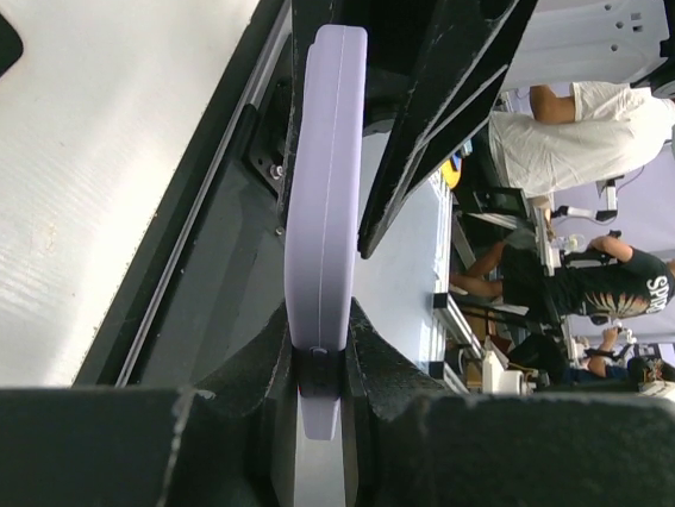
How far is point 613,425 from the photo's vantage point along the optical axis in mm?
33

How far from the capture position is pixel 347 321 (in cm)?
9.4

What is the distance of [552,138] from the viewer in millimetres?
1888

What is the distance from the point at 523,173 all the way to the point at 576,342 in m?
2.322

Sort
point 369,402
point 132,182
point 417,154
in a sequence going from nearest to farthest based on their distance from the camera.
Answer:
point 369,402 → point 417,154 → point 132,182

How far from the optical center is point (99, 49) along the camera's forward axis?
28.6cm

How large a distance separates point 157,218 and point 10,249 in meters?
0.099

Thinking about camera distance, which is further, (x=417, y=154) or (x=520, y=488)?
(x=417, y=154)

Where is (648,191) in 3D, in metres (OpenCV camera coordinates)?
(2.523, -0.508, 3.824)

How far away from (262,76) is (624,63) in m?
0.310

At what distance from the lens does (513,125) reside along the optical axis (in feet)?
6.402

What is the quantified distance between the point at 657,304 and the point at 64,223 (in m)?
3.548

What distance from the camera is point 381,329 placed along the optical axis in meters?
0.615

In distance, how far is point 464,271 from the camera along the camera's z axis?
12.187ft

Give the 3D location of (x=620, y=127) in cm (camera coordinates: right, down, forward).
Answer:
(109.5, -48.6, 181.7)

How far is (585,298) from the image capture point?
316.4cm

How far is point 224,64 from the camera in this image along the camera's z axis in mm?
396

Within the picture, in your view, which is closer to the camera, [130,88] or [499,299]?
[130,88]

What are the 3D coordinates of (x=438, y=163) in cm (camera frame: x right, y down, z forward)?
(3.8, -3.3, 17.5)

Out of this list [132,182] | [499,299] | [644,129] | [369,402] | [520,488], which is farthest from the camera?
[499,299]

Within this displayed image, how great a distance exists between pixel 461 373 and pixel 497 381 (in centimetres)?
15.6

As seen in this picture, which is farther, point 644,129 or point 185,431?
point 644,129
